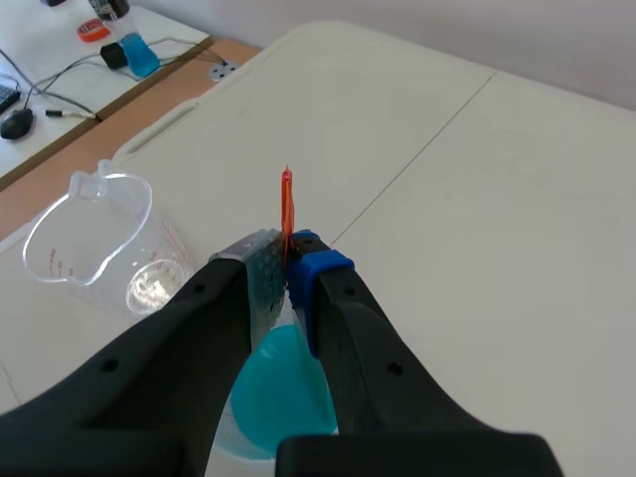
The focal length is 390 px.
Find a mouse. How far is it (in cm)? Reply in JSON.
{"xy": [16, 126], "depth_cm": 84.0}
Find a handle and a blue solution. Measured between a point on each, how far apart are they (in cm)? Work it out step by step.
Handle: at (153, 131), depth: about 46.6 cm
Blue solution: at (142, 59), depth: about 89.4 cm
Offset in the image plane: about 35.9 cm
Depth offset = 89.4 - 46.6 = 42.8 cm
Total distance = sqrt(offset in the image plane^2 + depth offset^2) = sqrt(35.9^2 + 42.8^2) = 55.9 cm
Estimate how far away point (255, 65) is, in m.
0.493
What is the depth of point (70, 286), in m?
0.243
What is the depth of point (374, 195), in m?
0.353
